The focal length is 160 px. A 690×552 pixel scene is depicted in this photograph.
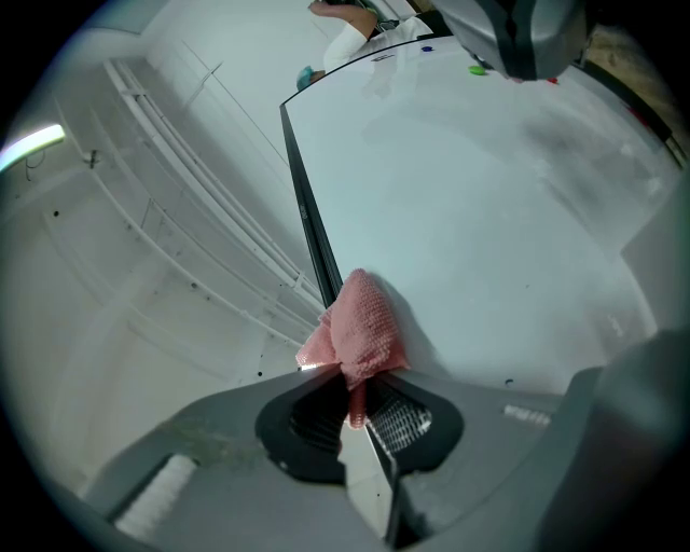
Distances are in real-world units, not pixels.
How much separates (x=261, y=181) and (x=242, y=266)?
3.707ft

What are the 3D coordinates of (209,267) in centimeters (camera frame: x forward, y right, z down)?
(158.8, -164.4, -15.3)

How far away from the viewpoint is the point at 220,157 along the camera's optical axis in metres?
1.241

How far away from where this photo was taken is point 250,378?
63.27 inches

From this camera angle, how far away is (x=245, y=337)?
1.825 m

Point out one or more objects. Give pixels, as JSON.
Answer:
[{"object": "cloth", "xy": [361, 330]}]

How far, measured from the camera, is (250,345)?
1.833m

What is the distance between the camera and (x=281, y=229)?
74.30 inches

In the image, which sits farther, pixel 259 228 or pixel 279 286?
pixel 279 286

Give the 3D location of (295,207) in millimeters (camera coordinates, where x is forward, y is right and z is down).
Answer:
(1717, -598, -837)

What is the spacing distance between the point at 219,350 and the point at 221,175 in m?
1.981

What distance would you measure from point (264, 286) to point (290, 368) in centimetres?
126.3

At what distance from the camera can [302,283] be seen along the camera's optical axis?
187.2 cm

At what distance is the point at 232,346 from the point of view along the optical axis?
1631 mm

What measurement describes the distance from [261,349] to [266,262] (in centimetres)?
122.8

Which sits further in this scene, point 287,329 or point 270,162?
point 287,329

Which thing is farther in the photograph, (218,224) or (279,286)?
(279,286)

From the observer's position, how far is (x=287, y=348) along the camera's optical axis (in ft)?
7.431
